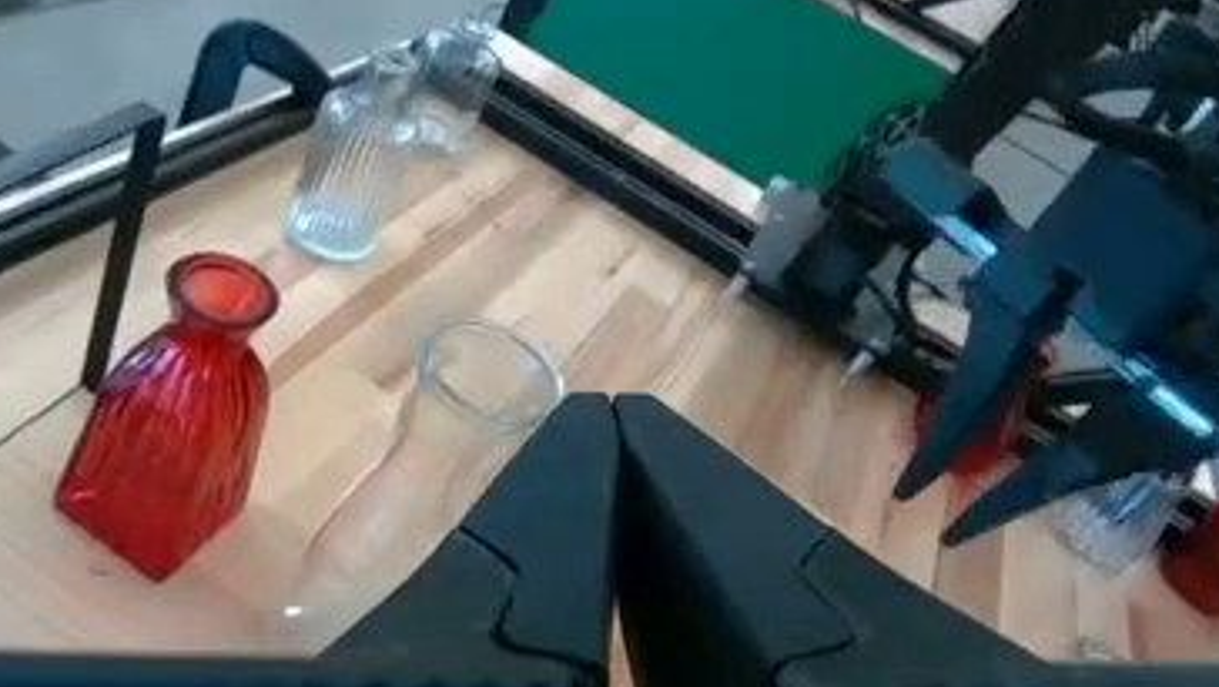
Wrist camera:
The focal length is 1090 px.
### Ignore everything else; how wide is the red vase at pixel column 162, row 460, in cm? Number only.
5.6

